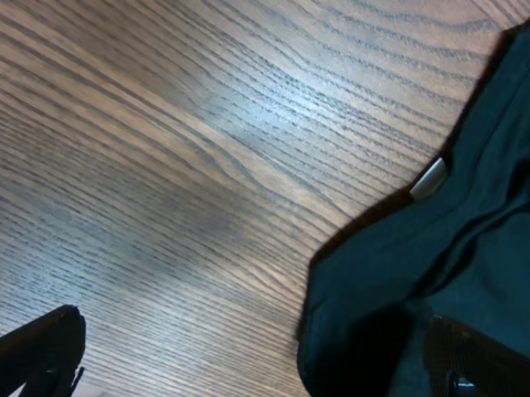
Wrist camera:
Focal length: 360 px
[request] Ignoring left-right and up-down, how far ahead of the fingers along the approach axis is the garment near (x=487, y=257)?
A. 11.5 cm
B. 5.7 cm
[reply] A
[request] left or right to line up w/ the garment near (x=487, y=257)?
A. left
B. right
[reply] B
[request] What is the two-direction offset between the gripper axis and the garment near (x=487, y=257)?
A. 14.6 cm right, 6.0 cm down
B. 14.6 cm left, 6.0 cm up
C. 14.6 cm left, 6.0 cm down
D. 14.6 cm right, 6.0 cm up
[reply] A
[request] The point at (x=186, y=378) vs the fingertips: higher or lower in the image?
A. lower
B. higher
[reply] A
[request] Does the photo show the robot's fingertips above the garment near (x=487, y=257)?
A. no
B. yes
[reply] A
